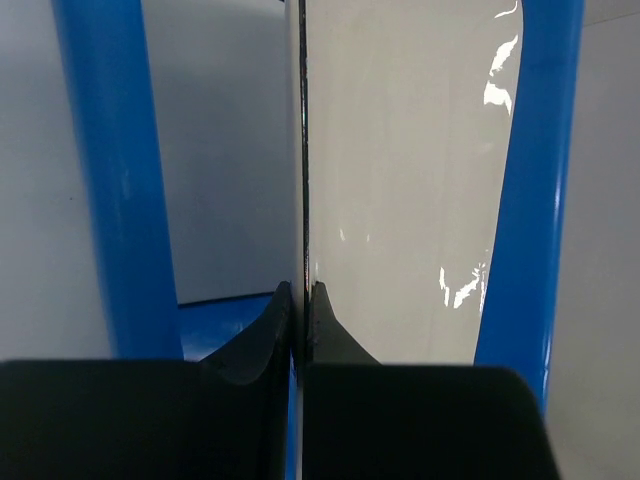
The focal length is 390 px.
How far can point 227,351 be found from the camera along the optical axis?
0.267ft

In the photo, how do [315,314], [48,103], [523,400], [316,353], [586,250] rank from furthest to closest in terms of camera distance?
[586,250] > [48,103] > [315,314] > [316,353] > [523,400]

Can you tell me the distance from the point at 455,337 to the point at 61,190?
0.815ft

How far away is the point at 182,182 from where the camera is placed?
0.760 ft

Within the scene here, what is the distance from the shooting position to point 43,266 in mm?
215

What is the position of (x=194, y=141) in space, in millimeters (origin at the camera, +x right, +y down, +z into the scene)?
(-74, -60, 231)

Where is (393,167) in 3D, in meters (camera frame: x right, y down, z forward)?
(0.036, -0.037, 0.193)

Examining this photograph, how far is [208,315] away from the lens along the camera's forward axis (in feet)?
0.89

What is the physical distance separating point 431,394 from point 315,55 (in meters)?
0.16

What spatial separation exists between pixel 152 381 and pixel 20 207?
22.7 centimetres

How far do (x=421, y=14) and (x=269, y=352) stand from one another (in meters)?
0.17

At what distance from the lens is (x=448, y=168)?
0.690 feet

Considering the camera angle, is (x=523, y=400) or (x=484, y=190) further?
(x=484, y=190)

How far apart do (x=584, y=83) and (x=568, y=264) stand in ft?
0.99

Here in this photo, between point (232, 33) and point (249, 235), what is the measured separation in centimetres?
12.5

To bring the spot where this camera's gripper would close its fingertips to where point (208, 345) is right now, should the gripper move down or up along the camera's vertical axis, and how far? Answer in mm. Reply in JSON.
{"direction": "down", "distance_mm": 55}

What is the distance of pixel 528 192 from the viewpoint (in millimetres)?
349

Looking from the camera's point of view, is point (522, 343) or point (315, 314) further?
point (522, 343)

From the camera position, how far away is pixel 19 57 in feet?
0.65

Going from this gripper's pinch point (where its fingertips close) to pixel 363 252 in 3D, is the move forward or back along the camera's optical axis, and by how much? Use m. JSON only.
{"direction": "forward", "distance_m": 0.047}

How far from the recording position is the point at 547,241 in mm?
347

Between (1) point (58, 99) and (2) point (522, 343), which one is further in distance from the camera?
(2) point (522, 343)

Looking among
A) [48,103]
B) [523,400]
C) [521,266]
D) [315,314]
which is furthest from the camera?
[521,266]

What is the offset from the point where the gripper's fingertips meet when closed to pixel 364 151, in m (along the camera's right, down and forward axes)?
(0.027, -0.059, 0.033)

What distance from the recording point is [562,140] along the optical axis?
12.90 inches

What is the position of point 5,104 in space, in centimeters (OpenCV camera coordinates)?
(-15.8, -7.0, 19.6)

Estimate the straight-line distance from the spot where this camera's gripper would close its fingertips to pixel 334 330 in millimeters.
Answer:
56
